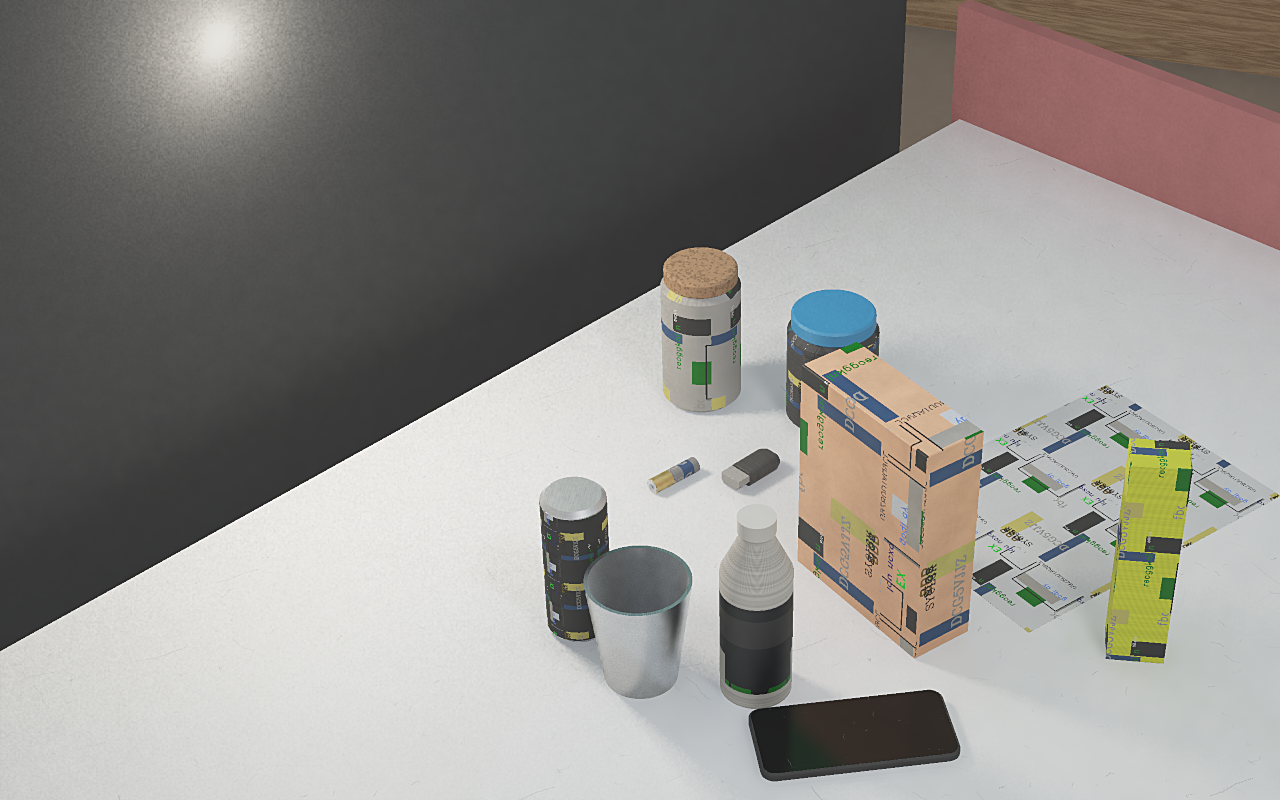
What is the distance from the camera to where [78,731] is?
5.579 feet

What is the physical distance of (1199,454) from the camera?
1.95 m

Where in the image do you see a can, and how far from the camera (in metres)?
[571,551], 1.710 metres

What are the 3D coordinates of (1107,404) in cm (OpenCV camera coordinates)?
(43.0, 0.4, 201.7)

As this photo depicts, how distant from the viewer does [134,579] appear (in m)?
1.85

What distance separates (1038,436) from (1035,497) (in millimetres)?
90

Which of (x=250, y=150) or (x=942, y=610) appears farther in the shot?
(x=250, y=150)

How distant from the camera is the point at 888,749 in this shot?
1650mm

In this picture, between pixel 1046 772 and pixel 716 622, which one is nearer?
pixel 1046 772

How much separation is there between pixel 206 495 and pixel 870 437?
666mm

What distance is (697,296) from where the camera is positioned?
6.385 feet

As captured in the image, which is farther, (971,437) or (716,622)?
(716,622)

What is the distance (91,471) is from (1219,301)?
3.564 ft

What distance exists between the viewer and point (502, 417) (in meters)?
2.02

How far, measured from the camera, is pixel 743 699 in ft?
5.57

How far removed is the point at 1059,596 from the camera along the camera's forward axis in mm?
1800

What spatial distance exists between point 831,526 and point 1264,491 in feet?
1.34

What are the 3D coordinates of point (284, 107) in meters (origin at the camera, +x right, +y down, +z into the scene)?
(-0.307, -0.252, 1.892)
